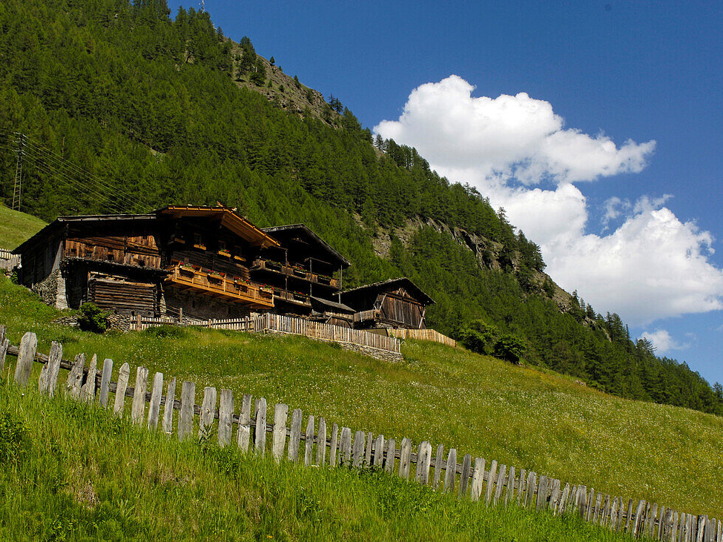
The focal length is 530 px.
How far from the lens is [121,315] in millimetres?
34806

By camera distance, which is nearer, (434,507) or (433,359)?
(434,507)

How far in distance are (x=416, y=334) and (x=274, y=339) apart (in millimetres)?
21988

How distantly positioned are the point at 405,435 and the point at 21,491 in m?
14.4

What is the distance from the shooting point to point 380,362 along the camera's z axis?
37412 mm

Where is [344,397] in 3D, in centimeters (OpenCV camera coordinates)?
(-73, 554, 2322)

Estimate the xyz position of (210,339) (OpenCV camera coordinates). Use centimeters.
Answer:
(-891, 410, 3177)

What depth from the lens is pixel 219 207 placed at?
41.4 meters

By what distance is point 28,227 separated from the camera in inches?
2320

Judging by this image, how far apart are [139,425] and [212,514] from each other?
2261 mm

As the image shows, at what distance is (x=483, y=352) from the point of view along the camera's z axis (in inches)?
2477

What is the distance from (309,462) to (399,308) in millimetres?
54008

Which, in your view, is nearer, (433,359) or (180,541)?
(180,541)

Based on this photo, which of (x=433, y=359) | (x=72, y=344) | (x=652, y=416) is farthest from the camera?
(x=433, y=359)

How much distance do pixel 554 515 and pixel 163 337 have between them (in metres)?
24.8

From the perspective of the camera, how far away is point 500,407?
26.9 meters

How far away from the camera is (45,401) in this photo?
7.69 meters

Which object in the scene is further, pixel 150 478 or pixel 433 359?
pixel 433 359

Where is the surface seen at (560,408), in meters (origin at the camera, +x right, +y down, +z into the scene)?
(11.28, 7.76, 29.70)

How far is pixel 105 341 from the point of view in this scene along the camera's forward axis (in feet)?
92.2

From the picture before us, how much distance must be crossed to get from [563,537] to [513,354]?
55833 millimetres

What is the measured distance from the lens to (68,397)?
325 inches

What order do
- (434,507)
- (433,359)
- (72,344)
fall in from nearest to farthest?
(434,507), (72,344), (433,359)
